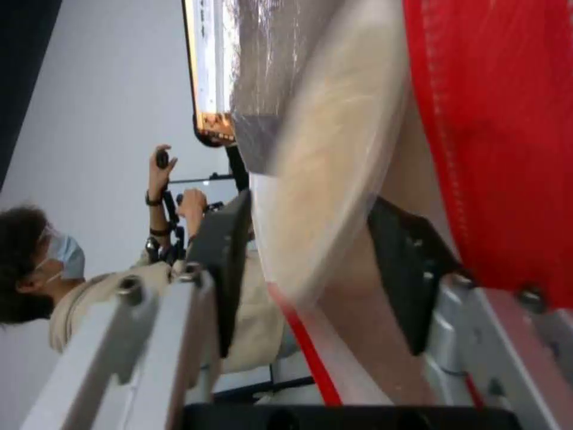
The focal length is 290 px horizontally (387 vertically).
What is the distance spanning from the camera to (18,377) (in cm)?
233.0

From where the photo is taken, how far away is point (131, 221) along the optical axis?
9.451 ft

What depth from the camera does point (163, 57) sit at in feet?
10.799

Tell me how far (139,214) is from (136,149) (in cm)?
54.4

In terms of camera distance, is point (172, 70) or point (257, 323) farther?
point (172, 70)

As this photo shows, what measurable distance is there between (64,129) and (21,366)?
5.656 ft

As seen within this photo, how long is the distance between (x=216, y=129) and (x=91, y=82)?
2.477 metres

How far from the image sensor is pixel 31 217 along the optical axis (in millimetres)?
900

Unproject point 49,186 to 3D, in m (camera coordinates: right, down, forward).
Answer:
(-2.359, -0.207, 2.846)

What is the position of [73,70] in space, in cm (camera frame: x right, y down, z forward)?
(-232.2, -117.7, 311.9)

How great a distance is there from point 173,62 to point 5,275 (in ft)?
9.531

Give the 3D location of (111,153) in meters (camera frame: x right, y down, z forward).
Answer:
(-1.819, -0.475, 2.997)

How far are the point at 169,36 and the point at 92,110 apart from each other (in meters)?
1.051

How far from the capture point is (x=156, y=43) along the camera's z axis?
331.4 centimetres

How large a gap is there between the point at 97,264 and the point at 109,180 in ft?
2.136

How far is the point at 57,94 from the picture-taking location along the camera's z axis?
3.047 meters

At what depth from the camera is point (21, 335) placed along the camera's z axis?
2.404m

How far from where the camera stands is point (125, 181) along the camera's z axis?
295.4 cm

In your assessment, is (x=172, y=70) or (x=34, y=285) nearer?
(x=34, y=285)

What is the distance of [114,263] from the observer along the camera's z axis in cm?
276.1

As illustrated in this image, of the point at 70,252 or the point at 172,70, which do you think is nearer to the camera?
the point at 70,252
